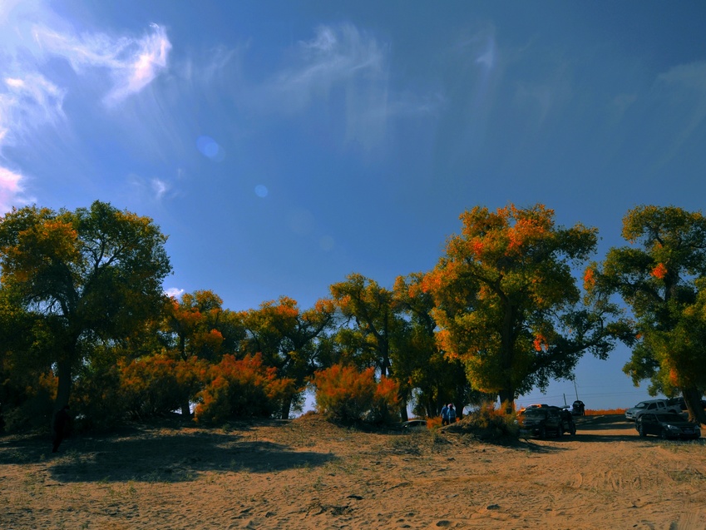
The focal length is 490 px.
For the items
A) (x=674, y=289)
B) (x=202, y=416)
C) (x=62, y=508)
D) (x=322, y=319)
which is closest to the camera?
(x=62, y=508)

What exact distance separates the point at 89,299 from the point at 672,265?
29.1m

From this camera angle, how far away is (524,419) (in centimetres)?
2435

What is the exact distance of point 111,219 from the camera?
74.7 ft

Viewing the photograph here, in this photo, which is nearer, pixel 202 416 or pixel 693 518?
pixel 693 518

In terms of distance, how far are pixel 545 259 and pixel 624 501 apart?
1855 cm

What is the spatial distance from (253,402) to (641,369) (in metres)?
23.6

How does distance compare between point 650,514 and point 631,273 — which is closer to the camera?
point 650,514

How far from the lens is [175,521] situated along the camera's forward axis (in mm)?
8585

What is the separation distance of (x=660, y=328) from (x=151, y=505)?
88.7 feet

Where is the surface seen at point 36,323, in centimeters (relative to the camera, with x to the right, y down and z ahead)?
(-1250, 231, 1991)

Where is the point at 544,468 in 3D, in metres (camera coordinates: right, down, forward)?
(5.26, 5.58, 13.29)

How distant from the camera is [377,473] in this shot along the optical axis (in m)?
12.5

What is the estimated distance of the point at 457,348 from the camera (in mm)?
27151

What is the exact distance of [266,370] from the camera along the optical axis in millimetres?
28462

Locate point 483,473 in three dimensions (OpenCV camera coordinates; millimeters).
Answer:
(3393, 5395, 12602)

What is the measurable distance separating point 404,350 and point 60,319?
2514cm

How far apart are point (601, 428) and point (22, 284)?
3427 centimetres

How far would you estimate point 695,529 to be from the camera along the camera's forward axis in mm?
6890

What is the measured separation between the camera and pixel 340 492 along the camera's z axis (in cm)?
1021

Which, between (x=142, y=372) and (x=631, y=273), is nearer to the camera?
(x=142, y=372)

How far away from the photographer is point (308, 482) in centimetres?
1131

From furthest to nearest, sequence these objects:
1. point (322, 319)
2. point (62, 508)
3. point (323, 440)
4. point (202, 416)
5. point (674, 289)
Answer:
1. point (322, 319)
2. point (674, 289)
3. point (202, 416)
4. point (323, 440)
5. point (62, 508)
